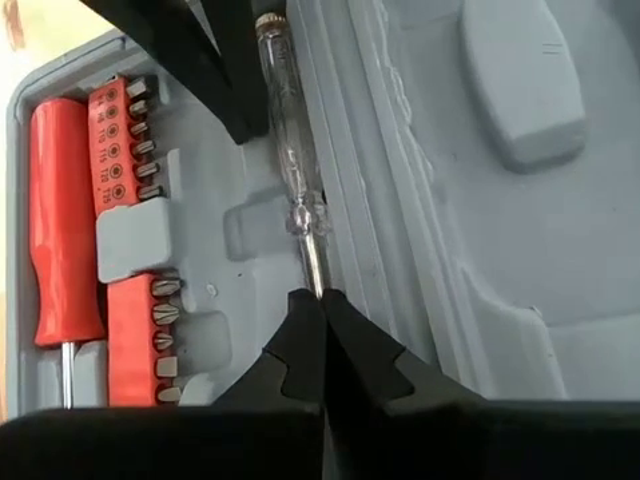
Is the pixel column number of the grey moulded plastic tool case located at (553,241) higher than that of the image's centre column?
yes
If this image were displayed mirrored, would the part of the grey moulded plastic tool case located at (553,241) show up on the left or right half?
left
If the red-handled screwdriver located at (60,229) is the target, is a rightward correction in the camera view the wrong move?
yes
